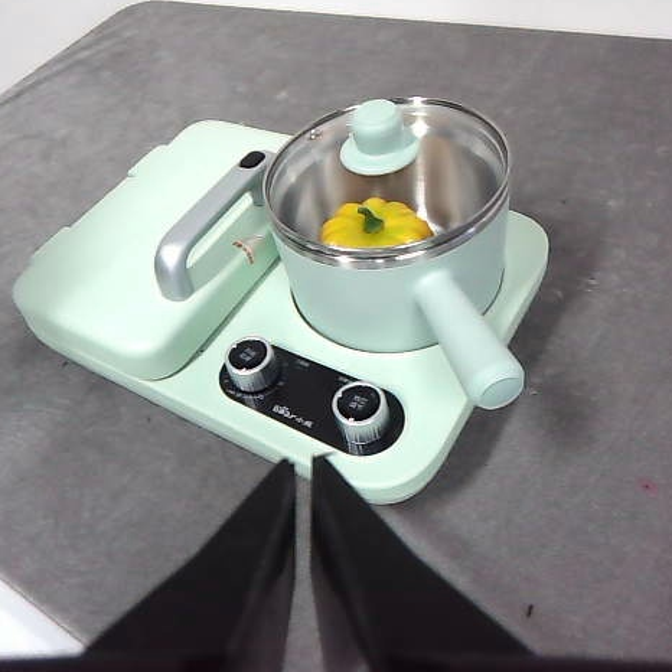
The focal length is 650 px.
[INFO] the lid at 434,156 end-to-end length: 15.0 centimeters
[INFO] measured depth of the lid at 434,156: 42.9 centimeters
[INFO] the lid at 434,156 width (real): 10.2 centimeters
